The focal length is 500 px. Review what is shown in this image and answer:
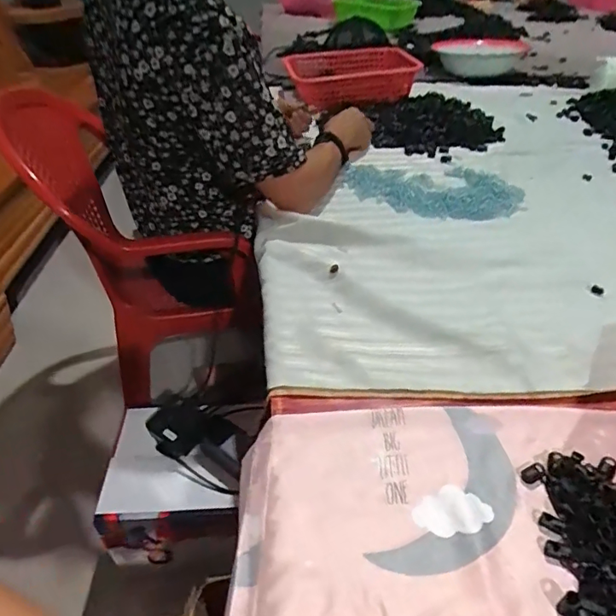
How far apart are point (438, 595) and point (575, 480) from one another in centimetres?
15.7

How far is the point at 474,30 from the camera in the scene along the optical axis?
1742 mm

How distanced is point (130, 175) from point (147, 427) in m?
0.416

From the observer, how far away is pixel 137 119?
28.13 inches

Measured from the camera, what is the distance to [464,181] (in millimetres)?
865

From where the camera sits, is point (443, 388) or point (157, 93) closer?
point (443, 388)

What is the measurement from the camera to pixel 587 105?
1.139 metres

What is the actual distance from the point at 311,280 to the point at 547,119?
2.561ft

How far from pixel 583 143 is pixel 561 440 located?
0.754 meters

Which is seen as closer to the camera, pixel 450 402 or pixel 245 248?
pixel 450 402

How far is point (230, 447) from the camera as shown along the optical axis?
822 mm

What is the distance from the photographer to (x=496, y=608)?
1.210ft

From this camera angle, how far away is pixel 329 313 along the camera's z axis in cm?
61.6

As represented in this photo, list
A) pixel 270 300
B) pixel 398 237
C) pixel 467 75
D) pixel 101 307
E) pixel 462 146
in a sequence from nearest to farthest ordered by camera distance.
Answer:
pixel 270 300, pixel 398 237, pixel 462 146, pixel 467 75, pixel 101 307

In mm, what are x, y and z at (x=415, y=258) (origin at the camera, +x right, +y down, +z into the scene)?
(148, -68, 690)

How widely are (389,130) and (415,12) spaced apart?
1.041m

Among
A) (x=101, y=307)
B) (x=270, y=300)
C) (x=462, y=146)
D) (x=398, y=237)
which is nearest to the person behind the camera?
(x=270, y=300)

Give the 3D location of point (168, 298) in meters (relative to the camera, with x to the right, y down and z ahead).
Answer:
(-0.273, -0.019, 0.986)

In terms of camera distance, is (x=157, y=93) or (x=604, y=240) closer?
(x=157, y=93)

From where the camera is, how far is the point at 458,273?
2.196 feet

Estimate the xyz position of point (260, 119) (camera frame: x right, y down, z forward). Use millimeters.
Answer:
(-64, -252, 677)

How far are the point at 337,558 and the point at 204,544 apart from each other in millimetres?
494

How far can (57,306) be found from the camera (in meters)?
1.455
